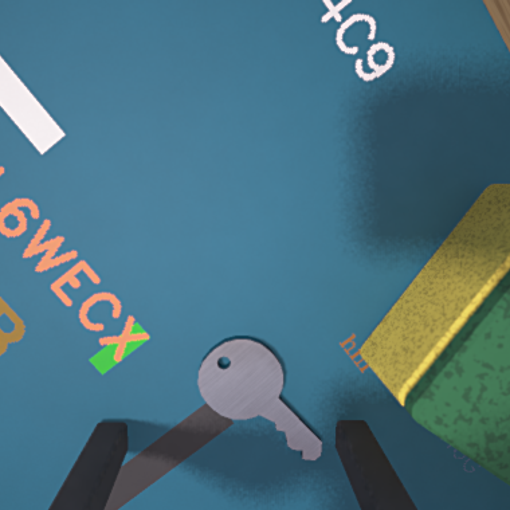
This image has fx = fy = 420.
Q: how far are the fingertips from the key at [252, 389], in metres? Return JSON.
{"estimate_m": 0.016}
